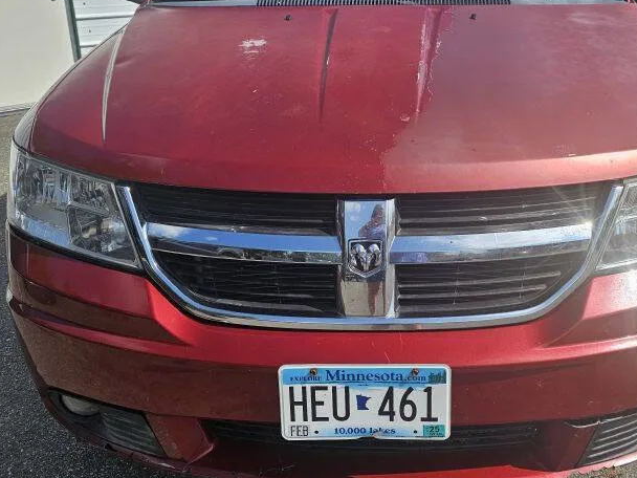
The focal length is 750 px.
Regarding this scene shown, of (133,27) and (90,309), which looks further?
(133,27)

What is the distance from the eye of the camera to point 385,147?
1.56 metres

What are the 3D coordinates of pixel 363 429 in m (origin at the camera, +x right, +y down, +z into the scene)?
(0.10, 0.40, 1.61)

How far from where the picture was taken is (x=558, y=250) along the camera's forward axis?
1.53 meters

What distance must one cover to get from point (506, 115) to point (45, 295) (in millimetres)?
1126

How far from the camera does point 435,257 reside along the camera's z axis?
153 cm

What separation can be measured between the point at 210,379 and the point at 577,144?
0.93 metres

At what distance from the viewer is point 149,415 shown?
173 centimetres

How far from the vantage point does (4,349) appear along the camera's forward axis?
3.01 m

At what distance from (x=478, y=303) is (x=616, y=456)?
1.65 ft

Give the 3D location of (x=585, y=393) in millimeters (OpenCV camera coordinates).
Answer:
(564, 327, 1553)

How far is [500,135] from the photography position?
61.9 inches

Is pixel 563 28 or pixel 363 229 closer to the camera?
pixel 363 229

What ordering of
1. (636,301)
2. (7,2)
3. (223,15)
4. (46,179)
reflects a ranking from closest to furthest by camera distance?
1. (636,301)
2. (46,179)
3. (223,15)
4. (7,2)

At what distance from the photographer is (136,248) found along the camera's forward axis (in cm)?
168

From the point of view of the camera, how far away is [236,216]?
1619mm

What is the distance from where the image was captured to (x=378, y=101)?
5.61 feet

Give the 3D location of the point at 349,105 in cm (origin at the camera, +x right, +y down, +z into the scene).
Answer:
(7, -31, 170)

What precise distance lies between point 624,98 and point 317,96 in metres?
0.74

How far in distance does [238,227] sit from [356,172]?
11.3 inches

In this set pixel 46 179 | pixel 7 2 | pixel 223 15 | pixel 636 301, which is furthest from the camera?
pixel 7 2

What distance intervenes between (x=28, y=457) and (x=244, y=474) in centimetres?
96

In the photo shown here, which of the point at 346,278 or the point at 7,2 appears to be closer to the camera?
the point at 346,278
